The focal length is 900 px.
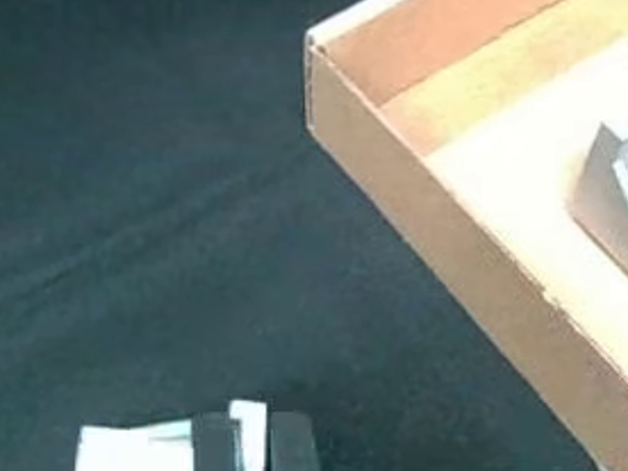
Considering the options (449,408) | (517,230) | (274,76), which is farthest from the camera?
(274,76)

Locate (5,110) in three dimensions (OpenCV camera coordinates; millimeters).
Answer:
(-93, -37, 260)

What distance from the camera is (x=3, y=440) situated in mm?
212

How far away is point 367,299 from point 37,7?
14.6 cm

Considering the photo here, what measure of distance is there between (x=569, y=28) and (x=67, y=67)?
0.507 ft

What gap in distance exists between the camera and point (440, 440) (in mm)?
217

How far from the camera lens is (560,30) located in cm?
27.9

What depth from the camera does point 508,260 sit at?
19.8cm

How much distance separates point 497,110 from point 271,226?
0.245 feet

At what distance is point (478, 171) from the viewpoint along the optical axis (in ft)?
0.832

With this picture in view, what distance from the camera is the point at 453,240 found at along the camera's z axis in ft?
0.710

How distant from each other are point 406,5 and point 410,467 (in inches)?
4.48

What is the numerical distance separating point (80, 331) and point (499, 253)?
0.340 ft

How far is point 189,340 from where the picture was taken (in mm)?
227

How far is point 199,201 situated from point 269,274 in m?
0.030

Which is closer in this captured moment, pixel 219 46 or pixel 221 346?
pixel 221 346

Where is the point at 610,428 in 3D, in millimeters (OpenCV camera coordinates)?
(60, 39, 200)

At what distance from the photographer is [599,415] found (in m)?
0.201

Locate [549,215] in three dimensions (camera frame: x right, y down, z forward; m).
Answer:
(0.061, -0.006, 0.247)

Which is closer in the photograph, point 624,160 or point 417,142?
point 624,160

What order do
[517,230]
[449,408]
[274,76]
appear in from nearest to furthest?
1. [449,408]
2. [517,230]
3. [274,76]

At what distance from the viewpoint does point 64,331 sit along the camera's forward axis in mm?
226
